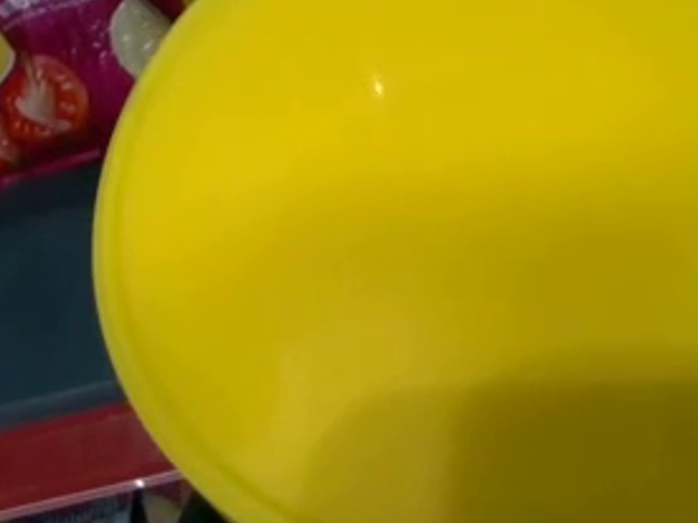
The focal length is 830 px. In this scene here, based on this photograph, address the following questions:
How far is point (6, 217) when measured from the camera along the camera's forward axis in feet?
1.511

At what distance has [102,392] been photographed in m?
0.342

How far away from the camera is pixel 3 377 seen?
1.197 ft

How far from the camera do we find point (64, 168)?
1.574 feet

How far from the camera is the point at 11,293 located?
16.09 inches

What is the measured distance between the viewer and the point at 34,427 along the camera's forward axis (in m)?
0.337

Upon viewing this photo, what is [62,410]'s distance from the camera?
1.117 ft

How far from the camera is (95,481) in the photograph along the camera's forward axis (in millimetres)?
340
